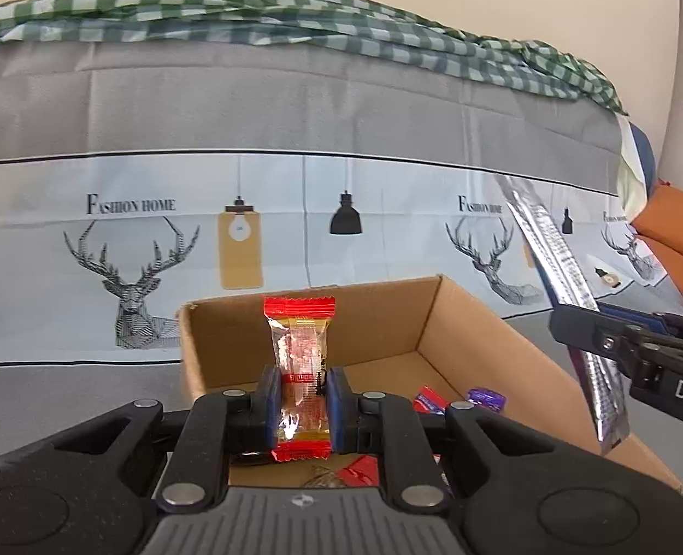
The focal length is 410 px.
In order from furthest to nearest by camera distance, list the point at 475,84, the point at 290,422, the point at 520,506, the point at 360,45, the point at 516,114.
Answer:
the point at 516,114, the point at 475,84, the point at 360,45, the point at 290,422, the point at 520,506

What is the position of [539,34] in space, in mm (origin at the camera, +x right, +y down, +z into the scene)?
(566, -668, 882)

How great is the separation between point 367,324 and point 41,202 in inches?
17.96

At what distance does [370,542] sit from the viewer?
5.2cm

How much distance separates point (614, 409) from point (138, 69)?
0.62 meters

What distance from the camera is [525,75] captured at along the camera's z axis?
0.75 meters

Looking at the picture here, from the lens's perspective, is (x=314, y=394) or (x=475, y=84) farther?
(x=475, y=84)

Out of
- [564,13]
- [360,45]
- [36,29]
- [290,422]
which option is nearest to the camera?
[290,422]

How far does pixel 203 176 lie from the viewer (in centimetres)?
53.0

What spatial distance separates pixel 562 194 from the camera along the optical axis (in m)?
0.88

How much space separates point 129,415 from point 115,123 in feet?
1.71

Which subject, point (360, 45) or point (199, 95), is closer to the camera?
point (199, 95)

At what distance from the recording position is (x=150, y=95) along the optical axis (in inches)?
18.68

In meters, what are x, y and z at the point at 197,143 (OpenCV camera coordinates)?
(-0.197, -0.187, 0.518)

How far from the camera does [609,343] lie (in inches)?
5.91

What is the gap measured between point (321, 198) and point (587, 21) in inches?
45.11

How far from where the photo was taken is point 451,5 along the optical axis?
29.90 inches

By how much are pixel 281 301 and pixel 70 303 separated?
43.2 centimetres

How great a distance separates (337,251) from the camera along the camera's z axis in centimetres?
62.6

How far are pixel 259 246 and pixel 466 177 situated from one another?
412mm

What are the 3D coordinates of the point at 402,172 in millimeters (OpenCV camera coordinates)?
(104, -175, 663)

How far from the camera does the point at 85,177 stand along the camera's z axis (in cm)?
45.9

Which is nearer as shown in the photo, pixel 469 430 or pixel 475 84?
pixel 469 430
